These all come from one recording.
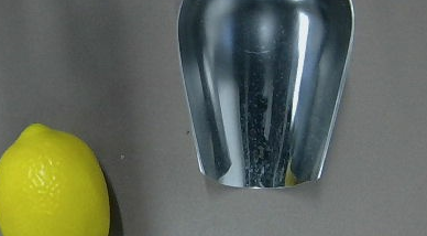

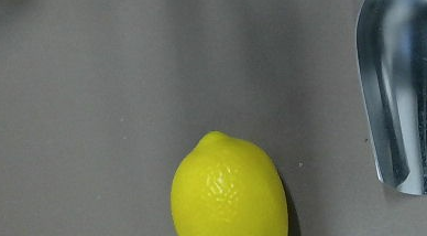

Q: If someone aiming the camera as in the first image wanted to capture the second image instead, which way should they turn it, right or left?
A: left
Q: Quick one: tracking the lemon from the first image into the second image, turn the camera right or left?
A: right
